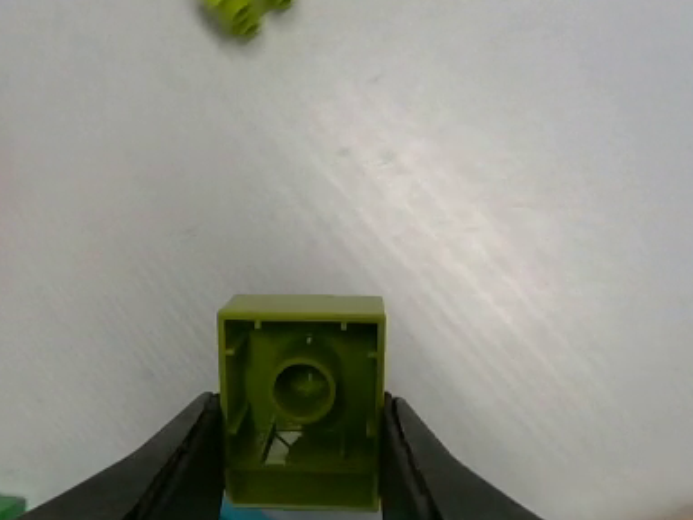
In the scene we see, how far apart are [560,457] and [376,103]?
14.8cm

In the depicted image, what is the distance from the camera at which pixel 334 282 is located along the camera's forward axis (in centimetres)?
26.6

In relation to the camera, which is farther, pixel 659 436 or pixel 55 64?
pixel 55 64

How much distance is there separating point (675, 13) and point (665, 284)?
0.319 ft

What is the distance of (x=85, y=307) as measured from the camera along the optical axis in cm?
27.0

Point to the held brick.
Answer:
(302, 380)

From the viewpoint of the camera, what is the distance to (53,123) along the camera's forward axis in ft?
0.90

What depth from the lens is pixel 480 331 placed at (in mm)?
262

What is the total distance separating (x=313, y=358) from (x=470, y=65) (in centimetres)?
16.9

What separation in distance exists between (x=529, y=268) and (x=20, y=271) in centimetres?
19.4

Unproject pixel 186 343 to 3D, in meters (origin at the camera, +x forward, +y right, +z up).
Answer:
(0.267, -0.061, -0.032)

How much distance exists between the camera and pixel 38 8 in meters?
0.28

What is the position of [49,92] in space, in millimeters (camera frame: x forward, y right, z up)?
(276, -114, 64)

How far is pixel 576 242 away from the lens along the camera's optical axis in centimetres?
26.2

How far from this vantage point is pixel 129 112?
0.27m

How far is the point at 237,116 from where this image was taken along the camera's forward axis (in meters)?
0.27
